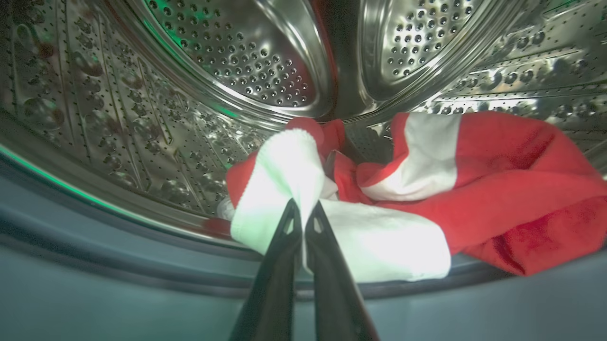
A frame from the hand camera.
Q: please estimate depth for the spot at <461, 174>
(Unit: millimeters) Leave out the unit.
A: 115
